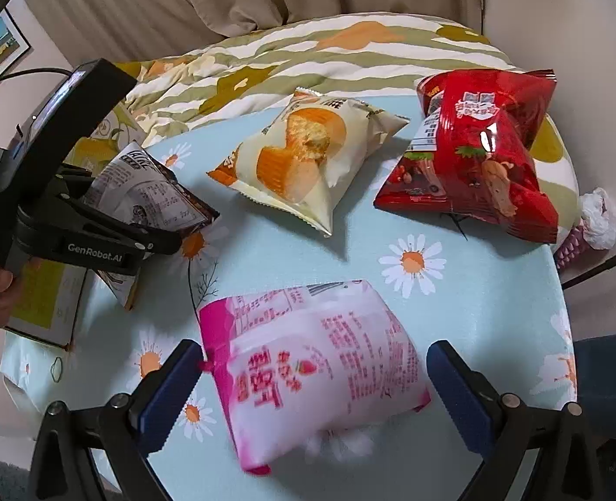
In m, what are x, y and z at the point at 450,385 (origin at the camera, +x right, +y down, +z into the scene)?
(0.053, 0.050, 0.080)

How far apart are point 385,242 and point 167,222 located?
0.487 ft

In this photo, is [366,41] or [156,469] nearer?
[156,469]

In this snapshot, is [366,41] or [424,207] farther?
[366,41]

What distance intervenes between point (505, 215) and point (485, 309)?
0.182 feet

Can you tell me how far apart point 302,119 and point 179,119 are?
0.71 meters

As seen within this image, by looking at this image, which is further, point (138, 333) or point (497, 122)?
point (138, 333)

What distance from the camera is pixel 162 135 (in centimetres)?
62.1

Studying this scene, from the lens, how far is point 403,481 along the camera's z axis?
0.10 metres

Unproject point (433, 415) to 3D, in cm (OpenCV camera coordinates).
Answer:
(6.7, 8.7, 11.2)

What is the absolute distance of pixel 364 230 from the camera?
6.63 inches

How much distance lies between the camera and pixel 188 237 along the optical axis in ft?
0.65

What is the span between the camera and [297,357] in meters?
0.09

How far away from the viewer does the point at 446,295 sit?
0.14 meters

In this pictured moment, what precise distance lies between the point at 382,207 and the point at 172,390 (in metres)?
0.15

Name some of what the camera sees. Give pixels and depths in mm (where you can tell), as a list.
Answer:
- pink snack bag (317, 370)
- striped floral blanket (313, 51): 638 mm
- orange-and-cream cake bag (309, 160): 144 mm
- red snack bag (474, 164): 104 mm

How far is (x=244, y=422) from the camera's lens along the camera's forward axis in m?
0.08

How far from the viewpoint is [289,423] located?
0.08m
